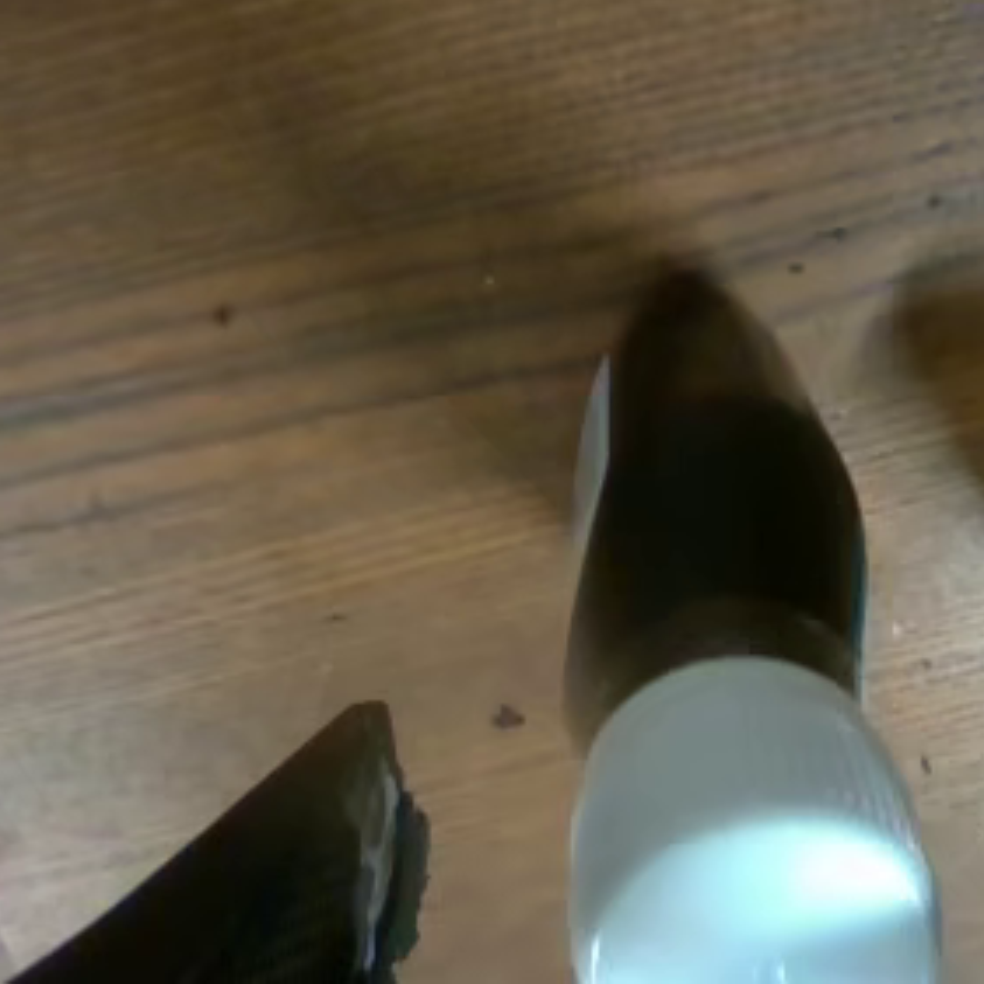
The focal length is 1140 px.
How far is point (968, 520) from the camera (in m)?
0.20
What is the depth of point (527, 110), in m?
0.18
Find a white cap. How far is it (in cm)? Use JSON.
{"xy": [751, 859], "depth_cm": 8.3}
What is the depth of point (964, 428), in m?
0.20
